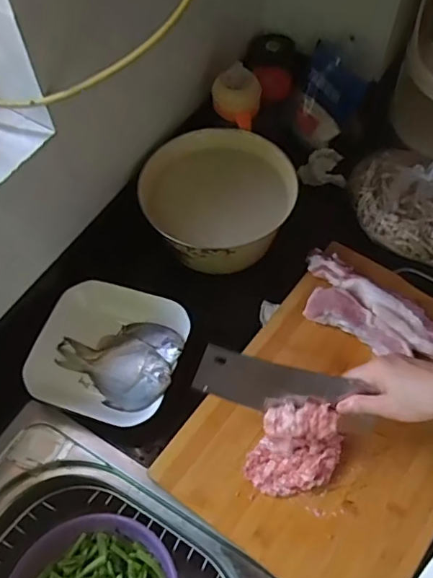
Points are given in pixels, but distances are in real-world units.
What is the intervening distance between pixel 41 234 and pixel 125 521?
40.1 centimetres

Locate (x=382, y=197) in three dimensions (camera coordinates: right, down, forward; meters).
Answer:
(0.232, -0.124, 0.766)

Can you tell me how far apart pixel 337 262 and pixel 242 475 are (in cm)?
29.4

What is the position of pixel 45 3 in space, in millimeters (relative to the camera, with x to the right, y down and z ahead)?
(-170, -278, 567)

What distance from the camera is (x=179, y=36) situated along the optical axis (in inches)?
25.69

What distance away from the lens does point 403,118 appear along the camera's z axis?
85.5 centimetres

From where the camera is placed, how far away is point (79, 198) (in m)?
0.75

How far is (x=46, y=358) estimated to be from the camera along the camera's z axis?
67.0cm

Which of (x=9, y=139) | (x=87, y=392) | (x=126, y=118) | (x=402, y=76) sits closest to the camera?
(x=9, y=139)

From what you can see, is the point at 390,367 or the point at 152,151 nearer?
the point at 390,367

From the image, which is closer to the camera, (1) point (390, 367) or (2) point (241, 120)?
(1) point (390, 367)

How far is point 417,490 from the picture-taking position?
0.55m

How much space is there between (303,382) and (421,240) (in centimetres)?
29.7

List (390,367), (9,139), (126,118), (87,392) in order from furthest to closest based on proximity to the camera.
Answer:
(126,118), (87,392), (9,139), (390,367)

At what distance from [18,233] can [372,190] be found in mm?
492

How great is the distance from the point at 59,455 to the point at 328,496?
1.048 feet

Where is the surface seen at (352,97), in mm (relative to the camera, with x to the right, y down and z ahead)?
(207, -287, 857)

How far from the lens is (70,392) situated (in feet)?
2.13

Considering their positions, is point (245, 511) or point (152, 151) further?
point (152, 151)

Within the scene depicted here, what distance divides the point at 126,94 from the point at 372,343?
431 mm

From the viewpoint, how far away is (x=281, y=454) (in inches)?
22.37

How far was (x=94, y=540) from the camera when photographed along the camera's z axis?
0.63 metres

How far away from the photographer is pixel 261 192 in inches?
28.41
